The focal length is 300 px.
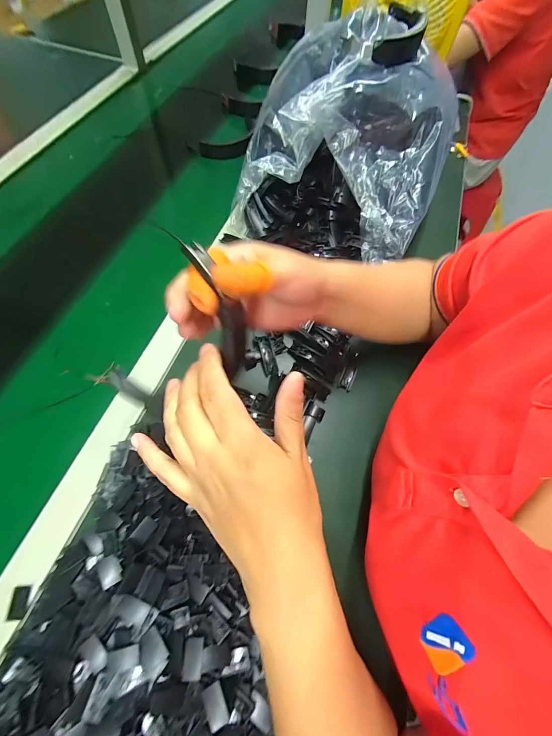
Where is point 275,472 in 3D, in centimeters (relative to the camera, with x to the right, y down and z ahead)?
(0.0, 6.2, 17.8)

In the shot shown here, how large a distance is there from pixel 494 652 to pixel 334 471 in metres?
0.25

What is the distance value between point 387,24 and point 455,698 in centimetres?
70.1

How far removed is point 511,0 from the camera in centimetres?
68.2

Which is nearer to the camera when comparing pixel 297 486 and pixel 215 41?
pixel 297 486

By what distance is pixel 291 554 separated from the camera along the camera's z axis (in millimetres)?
171

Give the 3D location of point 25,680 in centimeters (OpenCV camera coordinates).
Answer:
(-20.7, 25.8, 24.9)

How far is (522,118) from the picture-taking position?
936mm

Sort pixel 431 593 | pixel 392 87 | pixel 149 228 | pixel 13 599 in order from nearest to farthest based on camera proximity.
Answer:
pixel 431 593 < pixel 13 599 < pixel 392 87 < pixel 149 228

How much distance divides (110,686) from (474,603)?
0.28 metres

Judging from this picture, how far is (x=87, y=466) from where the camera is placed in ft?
1.10

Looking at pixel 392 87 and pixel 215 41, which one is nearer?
pixel 392 87

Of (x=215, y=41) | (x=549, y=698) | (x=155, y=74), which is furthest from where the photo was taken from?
(x=155, y=74)

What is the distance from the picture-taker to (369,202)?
447 mm

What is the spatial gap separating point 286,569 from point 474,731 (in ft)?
0.34

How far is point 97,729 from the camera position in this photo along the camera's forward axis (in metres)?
0.23

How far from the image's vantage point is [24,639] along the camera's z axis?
0.873 ft

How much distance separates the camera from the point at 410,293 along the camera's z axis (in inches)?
13.44

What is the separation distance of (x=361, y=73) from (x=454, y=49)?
1.880 feet

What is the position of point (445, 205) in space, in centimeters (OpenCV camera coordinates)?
(41.2, -39.5, 73.4)

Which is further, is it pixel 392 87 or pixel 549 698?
pixel 392 87

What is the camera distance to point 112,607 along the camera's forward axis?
265mm

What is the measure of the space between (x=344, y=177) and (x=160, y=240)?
0.34 meters
